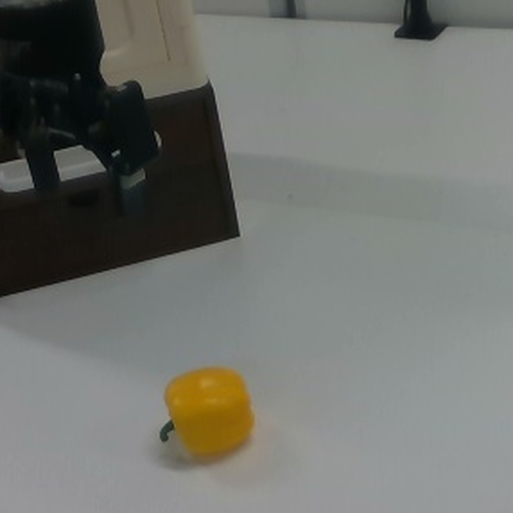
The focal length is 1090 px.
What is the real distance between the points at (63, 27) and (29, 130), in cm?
10.7
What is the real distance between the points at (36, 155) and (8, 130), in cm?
2.9
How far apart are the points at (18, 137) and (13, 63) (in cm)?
9.6
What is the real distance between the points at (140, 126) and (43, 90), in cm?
8.1
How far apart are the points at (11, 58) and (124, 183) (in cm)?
11.8
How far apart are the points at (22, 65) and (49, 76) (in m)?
0.02
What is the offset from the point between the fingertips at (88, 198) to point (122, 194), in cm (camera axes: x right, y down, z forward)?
3.3, 0.0, -4.2
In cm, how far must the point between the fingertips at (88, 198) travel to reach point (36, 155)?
5.4
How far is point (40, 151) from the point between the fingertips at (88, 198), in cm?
5.4
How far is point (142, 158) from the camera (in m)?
0.77
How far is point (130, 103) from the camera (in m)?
0.75
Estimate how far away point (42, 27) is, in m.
0.73
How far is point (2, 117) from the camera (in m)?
0.83
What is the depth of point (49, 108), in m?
0.79
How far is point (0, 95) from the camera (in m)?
0.82
